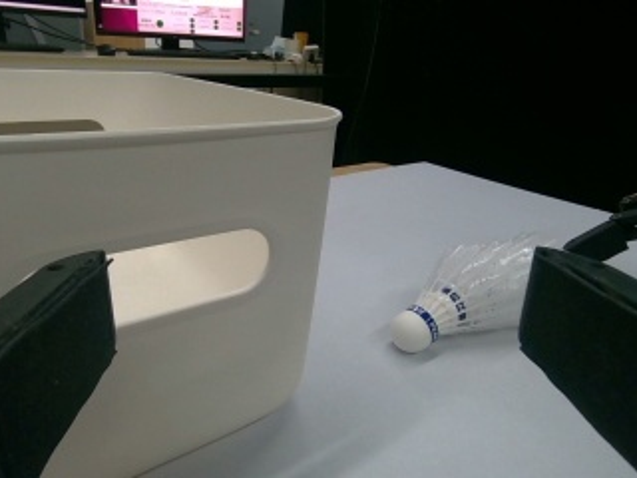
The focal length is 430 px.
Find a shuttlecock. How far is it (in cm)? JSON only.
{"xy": [470, 297], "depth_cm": 28.2}
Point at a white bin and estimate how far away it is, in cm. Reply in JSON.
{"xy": [198, 176], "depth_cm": 13.6}
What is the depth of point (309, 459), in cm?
19.8
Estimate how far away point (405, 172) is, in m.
0.683
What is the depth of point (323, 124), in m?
0.159
